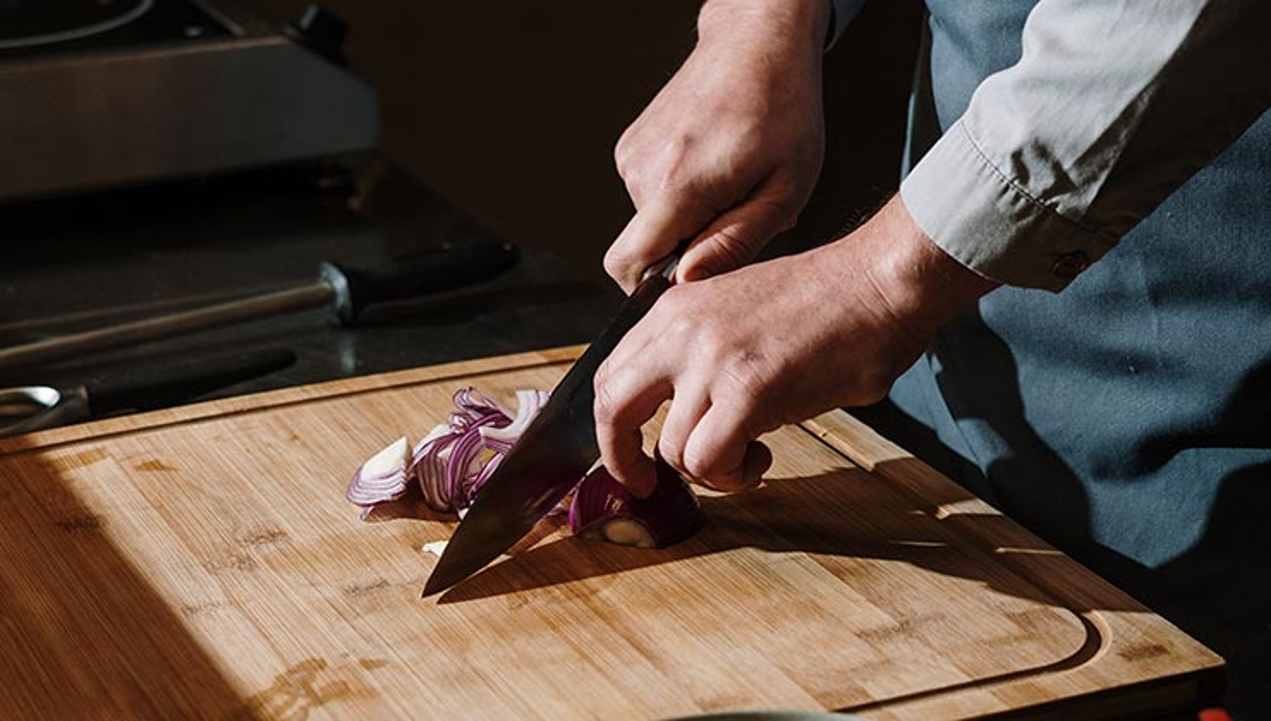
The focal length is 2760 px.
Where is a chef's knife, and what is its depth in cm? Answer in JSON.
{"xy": [541, 452], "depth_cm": 113.9}
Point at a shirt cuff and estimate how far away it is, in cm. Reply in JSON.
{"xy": [995, 218], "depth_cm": 105.0}
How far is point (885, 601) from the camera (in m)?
1.098
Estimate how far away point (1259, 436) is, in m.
1.193
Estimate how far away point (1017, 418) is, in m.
1.263
